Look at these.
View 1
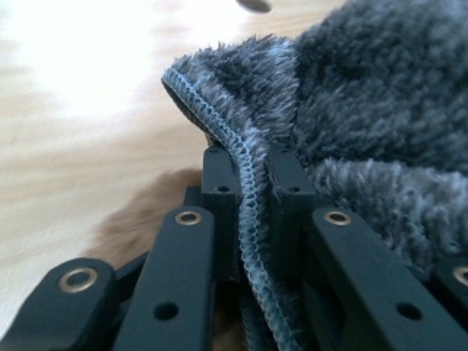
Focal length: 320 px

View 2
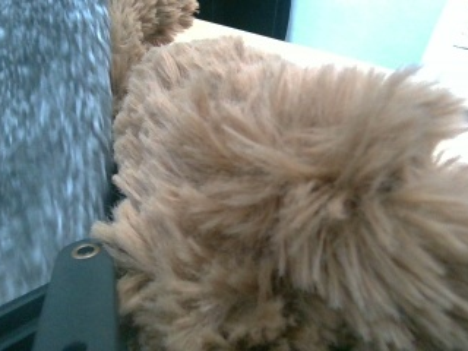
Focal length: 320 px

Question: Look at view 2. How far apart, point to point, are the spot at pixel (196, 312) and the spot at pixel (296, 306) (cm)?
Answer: 2.1 cm.

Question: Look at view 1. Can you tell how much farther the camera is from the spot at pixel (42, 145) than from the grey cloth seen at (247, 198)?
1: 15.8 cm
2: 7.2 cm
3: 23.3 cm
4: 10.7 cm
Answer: 4

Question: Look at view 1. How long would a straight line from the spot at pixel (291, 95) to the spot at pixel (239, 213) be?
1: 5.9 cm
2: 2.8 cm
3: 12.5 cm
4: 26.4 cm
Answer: 1

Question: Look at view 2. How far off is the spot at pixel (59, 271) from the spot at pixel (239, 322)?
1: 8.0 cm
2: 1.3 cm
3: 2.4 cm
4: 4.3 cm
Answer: 4

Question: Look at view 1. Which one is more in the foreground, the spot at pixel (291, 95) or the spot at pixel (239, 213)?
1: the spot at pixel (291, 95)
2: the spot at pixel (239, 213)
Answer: 2

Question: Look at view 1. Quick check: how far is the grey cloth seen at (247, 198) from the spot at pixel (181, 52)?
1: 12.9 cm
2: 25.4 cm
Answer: 2

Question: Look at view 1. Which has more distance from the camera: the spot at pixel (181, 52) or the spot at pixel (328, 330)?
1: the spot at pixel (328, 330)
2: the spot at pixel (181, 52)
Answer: 2

